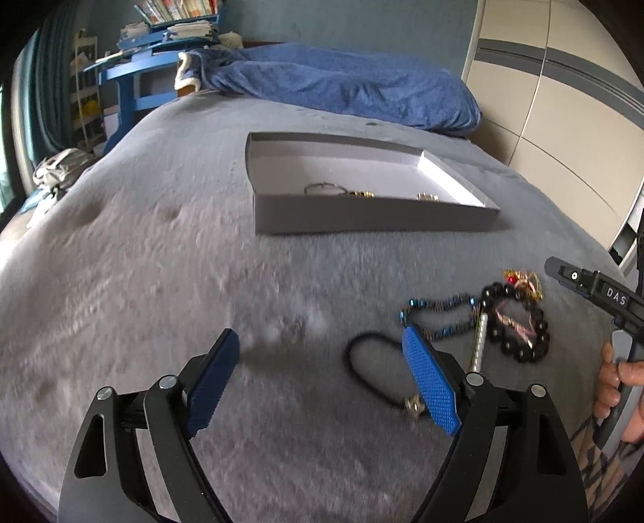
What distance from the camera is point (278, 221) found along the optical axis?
18.2cm

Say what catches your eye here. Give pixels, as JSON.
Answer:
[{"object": "pearl strand", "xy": [479, 342]}, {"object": "blue bead strand", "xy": [439, 307]}]

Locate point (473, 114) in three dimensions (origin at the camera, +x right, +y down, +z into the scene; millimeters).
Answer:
(705, -706, 841)

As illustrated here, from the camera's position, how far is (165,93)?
117.2cm

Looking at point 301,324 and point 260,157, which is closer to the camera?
point 301,324

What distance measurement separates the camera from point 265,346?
0.407ft

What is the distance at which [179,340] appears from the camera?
0.114 metres

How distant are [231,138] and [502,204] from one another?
1.704 feet

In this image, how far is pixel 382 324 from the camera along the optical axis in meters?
0.147

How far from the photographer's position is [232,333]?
4.12 inches

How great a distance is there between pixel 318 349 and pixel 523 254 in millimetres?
304

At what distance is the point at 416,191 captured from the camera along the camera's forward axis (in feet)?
1.013

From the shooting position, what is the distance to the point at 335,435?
0.305 ft

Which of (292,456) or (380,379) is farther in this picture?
(380,379)

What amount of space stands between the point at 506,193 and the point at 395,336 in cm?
53.3

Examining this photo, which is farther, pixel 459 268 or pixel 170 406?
pixel 459 268

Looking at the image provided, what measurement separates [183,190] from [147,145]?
0.206 metres

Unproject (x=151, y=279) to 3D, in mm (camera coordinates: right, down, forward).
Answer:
(-115, 9, 139)
